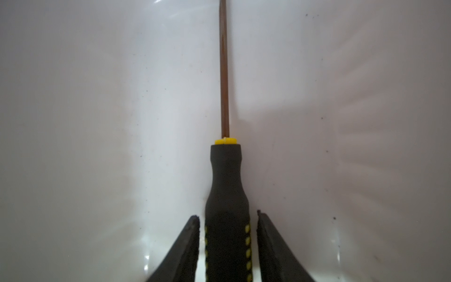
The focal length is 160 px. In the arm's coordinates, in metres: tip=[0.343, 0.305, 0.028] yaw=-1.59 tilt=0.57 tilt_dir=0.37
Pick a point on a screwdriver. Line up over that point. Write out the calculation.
Screwdriver: at (227, 180)
Where the gripper would land: (225, 227)
Error right in the image ≈ 0.002 m
Error up in the image ≈ 0.028 m
Image right, in the arm's axes = (cos(yaw), sin(yaw)) = (cos(-1.59), sin(-1.59)) = (-0.019, -1.000)
Image up, in the arm's axes = (-sin(yaw), cos(yaw)) = (1.000, -0.019)
Move = error right × image right + error up × image up = 0.002 × (-0.019, -1.000) + 0.028 × (1.000, -0.019) = (0.028, -0.003) m
Goal = tip + move = (0.343, 0.305) + (0.028, -0.003) = (0.371, 0.302) m
Length of the move = √(0.028² + (-0.003)²) = 0.028 m
Already lined up (within 0.02 m)? 0.028 ≥ 0.02, so no
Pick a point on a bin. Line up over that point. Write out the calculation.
Bin: at (97, 122)
Where the gripper would land: (225, 227)
Error right in the image ≈ -0.073 m
Error up in the image ≈ 0.060 m
Image right, in the arm's axes = (cos(yaw), sin(yaw)) = (cos(-1.59), sin(-1.59)) = (-0.019, -1.000)
Image up, in the arm's axes = (-sin(yaw), cos(yaw)) = (1.000, -0.019)
Move = error right × image right + error up × image up = -0.073 × (-0.019, -1.000) + 0.060 × (1.000, -0.019) = (0.061, 0.072) m
Goal = tip + move = (0.343, 0.305) + (0.061, 0.072) = (0.404, 0.377) m
Length of the move = √(0.061² + 0.072²) = 0.094 m
Already lined up (within 0.02 m)? 0.094 ≥ 0.02, so no
